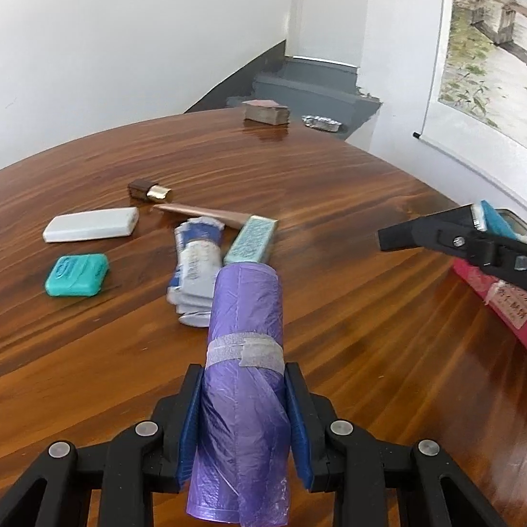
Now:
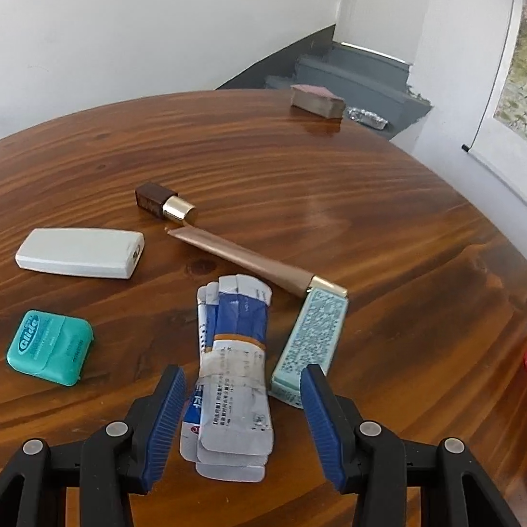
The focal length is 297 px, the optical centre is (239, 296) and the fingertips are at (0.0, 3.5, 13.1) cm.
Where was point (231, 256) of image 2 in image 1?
[198, 212]
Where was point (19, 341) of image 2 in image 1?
[56, 272]
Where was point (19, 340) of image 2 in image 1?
[55, 272]
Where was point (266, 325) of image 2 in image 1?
[220, 238]
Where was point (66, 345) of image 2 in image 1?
[91, 267]
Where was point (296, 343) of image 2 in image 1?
[239, 243]
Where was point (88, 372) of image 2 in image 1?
[106, 286]
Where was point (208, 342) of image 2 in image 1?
[183, 246]
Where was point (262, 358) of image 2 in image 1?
[218, 251]
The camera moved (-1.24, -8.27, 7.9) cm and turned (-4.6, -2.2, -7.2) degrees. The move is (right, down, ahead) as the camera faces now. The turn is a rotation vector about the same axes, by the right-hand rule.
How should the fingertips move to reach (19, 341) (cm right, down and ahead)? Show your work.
Match in image 1: (56, 272)
Lens distortion: too large to triangulate
Depth by eye ≈ 13.8 cm
Right of the camera ≈ -13.0 cm
Down from the camera ≈ 2.7 cm
From the fingertips = (right, down, depth) - fingertips = (-13.0, 2.7, 13.8) - (0.0, 3.5, 13.1) = (-13.0, -0.8, 0.7) cm
Between the fingers? no
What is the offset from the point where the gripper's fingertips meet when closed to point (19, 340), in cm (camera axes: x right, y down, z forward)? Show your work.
Match in image 1: (55, 272)
Lens distortion: too large to triangulate
Depth by eye ≈ 13.8 cm
Right of the camera ≈ -13.0 cm
Down from the camera ≈ 2.6 cm
From the fingertips = (right, down, depth) - fingertips = (-13.0, 2.6, 13.8) - (0.0, 3.5, 13.1) = (-13.0, -0.9, 0.7) cm
Between the fingers? no
